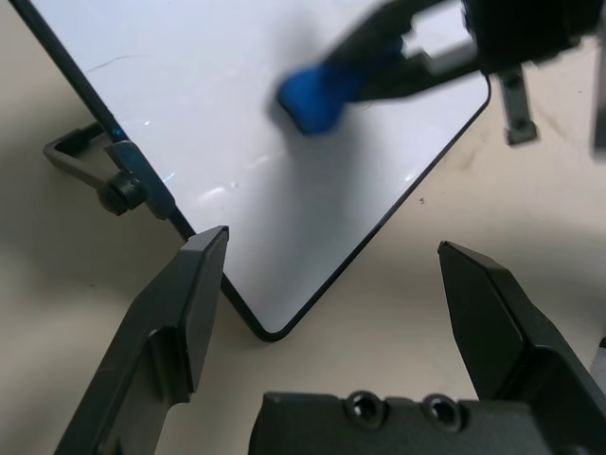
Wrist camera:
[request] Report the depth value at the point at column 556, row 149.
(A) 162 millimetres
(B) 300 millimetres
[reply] (B) 300 millimetres
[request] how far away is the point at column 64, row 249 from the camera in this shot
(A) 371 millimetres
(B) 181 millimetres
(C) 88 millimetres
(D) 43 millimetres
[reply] (B) 181 millimetres
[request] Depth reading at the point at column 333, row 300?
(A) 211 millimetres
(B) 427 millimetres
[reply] (A) 211 millimetres
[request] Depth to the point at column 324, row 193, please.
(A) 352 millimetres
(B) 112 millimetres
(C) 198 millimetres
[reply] (C) 198 millimetres
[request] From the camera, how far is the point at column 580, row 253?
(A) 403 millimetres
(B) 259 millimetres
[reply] (B) 259 millimetres
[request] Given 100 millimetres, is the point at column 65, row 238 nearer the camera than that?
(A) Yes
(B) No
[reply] (B) No
